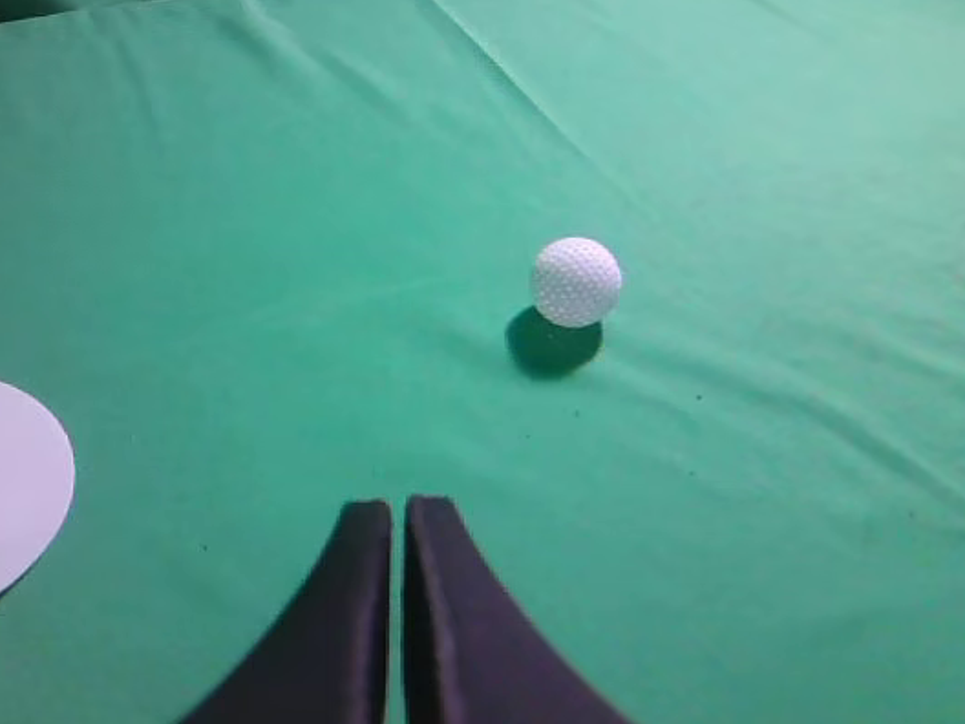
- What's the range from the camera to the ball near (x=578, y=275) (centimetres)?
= 37.8
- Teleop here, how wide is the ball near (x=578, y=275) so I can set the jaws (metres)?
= 0.037
